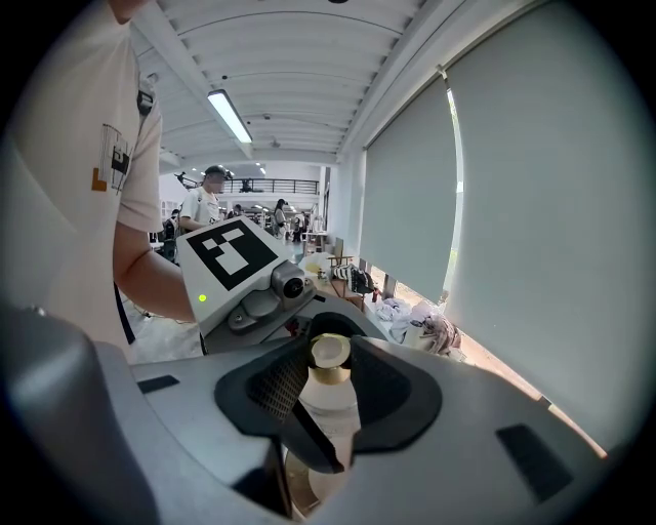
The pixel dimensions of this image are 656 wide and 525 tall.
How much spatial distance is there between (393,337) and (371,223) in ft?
5.09

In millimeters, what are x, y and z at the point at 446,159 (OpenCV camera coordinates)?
(841, -707, 828)

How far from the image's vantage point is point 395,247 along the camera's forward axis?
1565mm

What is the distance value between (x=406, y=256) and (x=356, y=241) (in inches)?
51.37

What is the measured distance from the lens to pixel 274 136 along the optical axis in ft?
7.87

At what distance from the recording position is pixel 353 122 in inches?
74.60

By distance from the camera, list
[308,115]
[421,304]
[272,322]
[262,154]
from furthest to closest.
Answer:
1. [262,154]
2. [308,115]
3. [421,304]
4. [272,322]

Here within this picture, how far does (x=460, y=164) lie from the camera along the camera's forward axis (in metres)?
0.72

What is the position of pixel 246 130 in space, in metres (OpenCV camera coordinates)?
(-1.175, -1.830, 1.676)

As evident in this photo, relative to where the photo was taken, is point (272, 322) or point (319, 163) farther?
point (319, 163)

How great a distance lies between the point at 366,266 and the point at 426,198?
1.62 m

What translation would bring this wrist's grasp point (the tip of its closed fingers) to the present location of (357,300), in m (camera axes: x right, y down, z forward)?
(0.349, 0.455, 1.682)

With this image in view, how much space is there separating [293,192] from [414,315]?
6688 mm

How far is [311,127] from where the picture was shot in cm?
216.7

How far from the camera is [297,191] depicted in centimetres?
645.2

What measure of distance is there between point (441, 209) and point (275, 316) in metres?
1.25

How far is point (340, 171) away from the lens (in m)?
3.08

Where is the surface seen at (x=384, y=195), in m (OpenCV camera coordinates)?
(0.693, -0.778, 1.762)

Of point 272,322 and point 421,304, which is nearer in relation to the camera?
point 272,322

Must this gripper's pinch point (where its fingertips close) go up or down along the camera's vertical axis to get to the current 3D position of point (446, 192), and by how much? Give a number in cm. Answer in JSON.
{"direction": "up", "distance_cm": 51.9}

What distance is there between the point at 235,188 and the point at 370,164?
248.83 inches

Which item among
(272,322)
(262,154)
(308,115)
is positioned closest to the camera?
(272,322)

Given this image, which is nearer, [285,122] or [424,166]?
[424,166]

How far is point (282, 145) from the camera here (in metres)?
2.73

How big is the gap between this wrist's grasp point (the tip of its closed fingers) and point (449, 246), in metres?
1.14

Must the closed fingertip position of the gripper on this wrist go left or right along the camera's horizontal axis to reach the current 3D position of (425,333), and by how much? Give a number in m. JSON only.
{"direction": "right", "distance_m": 0.630}

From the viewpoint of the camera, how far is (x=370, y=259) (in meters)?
2.17
